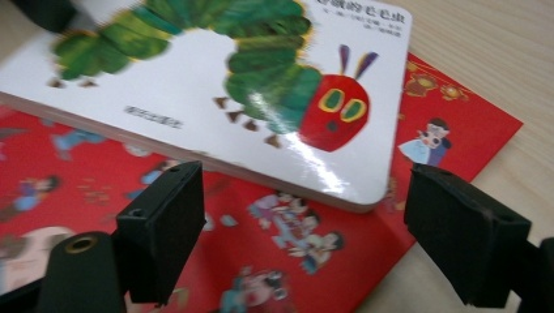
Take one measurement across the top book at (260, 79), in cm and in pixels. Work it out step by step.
Real size: about 16.3 cm
Endpoints: (67, 32), (397, 114)
Size in the image = sqrt((397 - 67)^2 + (114 - 32)^2) = 340 px
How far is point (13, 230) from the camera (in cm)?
10.7
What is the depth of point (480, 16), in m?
0.194
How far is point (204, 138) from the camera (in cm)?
11.3
